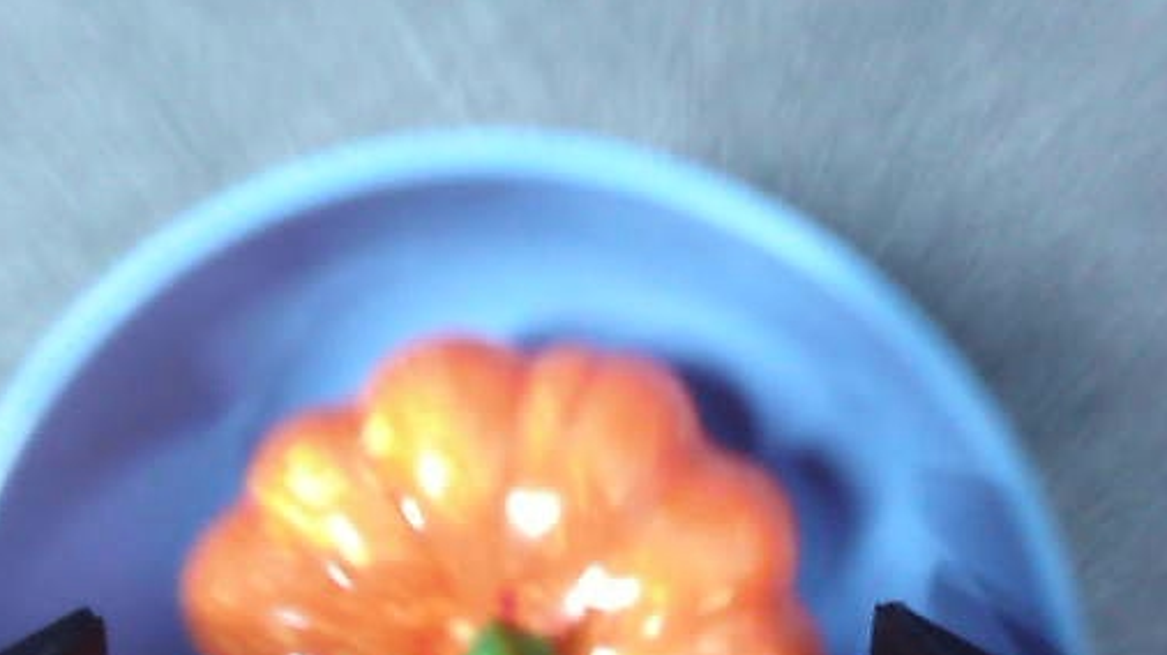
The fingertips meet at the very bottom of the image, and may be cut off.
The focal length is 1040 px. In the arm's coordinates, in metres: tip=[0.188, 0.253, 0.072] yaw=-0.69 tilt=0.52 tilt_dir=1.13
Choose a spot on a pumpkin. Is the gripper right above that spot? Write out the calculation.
Pumpkin: pixel (513, 637)
Going straight down, the gripper lands at: (495, 640)
Offset right in the image ≈ 0.003 m
Offset up in the image ≈ 0.001 m
Image right, in the arm's axes = (cos(yaw), sin(yaw)) = (cos(-0.69), sin(-0.69)) = (0.771, -0.637)
Image up, in the arm's axes = (-sin(yaw), cos(yaw)) = (0.637, 0.771)
Move = offset right × image right + offset up × image up = 0.003 × (0.771, -0.637) + 0.001 × (0.637, 0.771) = (0.003, -0.001) m
Target = tip + move = (0.188, 0.253) + (0.003, -0.001) = (0.191, 0.252) m
Distance to move = √(0.003² + (-0.001)²) = 0.003 m
Lined up (within 0.02 m)? 0.003 < 0.02, so yes
